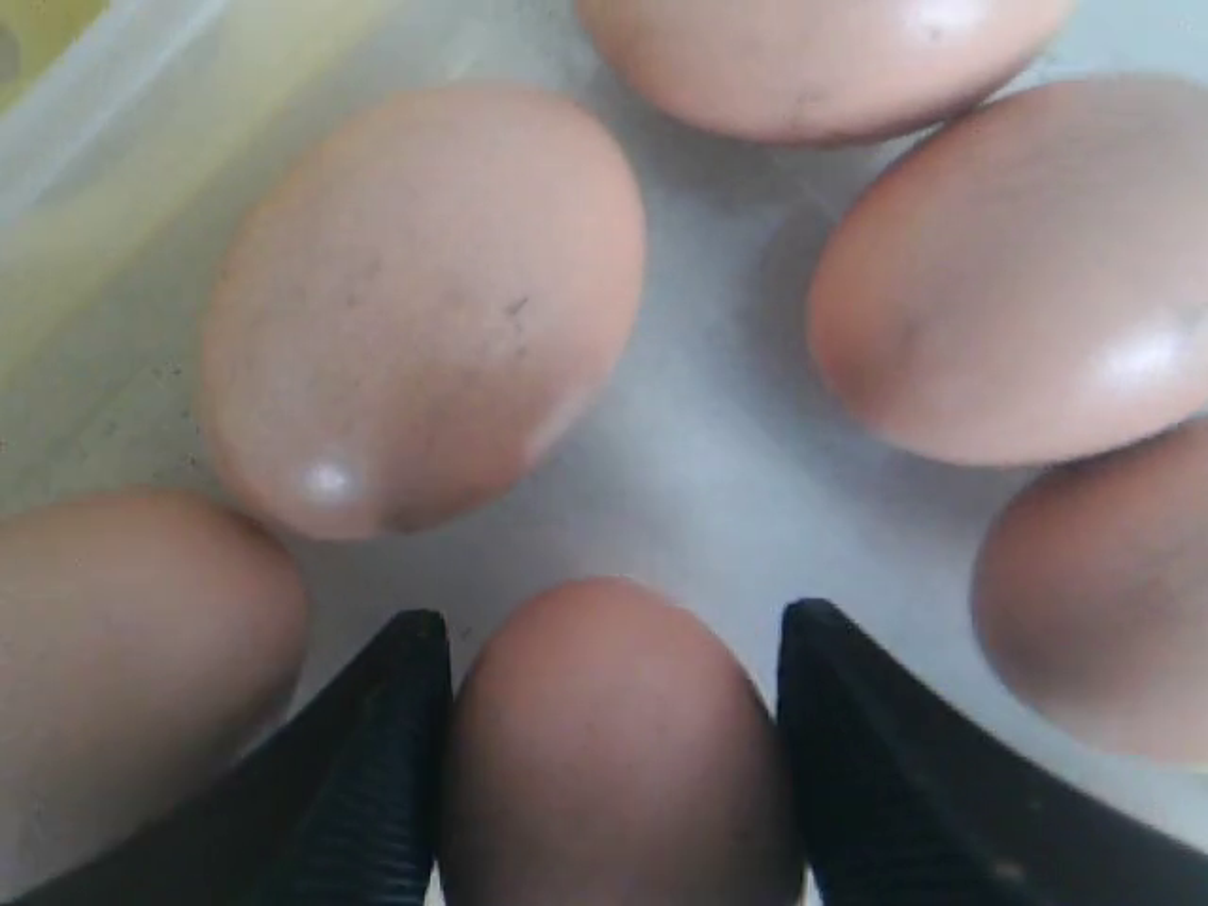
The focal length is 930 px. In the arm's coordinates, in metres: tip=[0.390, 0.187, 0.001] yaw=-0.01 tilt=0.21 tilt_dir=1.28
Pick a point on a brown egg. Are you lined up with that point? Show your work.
Brown egg: pixel (618, 774)
Where the gripper would land: (613, 678)
Gap right in the image ≈ -0.002 m
Gap up in the image ≈ 0.003 m
Image right, in the arm's axes = (cos(yaw), sin(yaw)) = (cos(-0.01), sin(-0.01)) = (1.000, -0.010)
Image up, in the arm's axes = (-sin(yaw), cos(yaw)) = (0.010, 1.000)
Move = gap right * image right + gap up * image up = -0.002 * (1.000, -0.010) + 0.003 * (0.010, 1.000) = (-0.002, 0.003) m
Target = tip + move = (0.390, 0.187) + (-0.002, 0.003) = (0.388, 0.190) m
Length of the move = sqrt((-0.002)^2 + 0.003^2) = 0.004 m
Lined up (within 0.02 m)? 0.004 < 0.02, so yes
